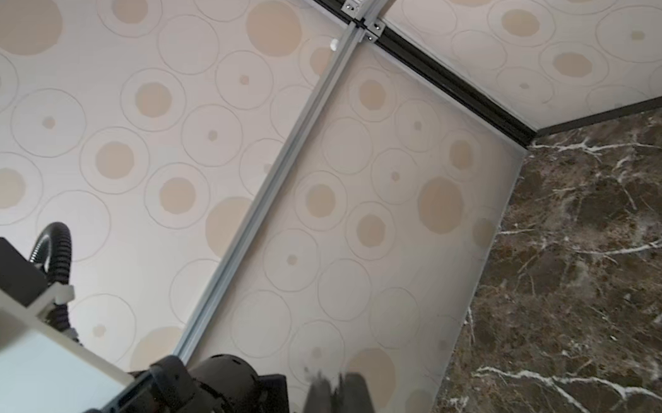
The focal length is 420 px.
What's the 3D distance point (77,127) to point (204,350) in cm?

40

For this image, determine the depth of point (610,263). Answer in cm.

56

How far away from the viewer does point (204,350) sit in cm?

73

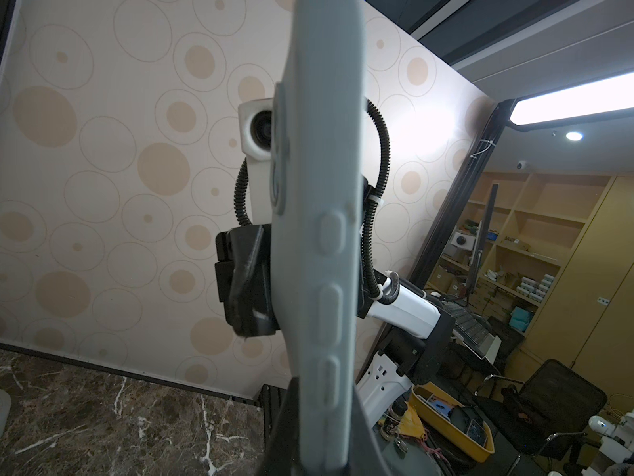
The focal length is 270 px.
What's the 3D distance point (545,418) to point (171,258) in cm?

281

For this image, determine the depth of point (69,279). Answer in cm.

60

How far away from the viewer does point (171,258) sit in cm?

63

